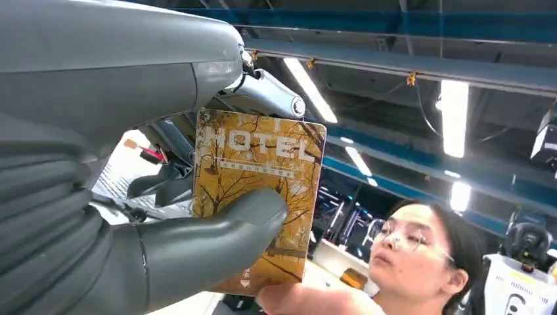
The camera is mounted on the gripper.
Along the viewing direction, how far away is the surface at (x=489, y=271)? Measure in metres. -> 1.384 metres from the camera.
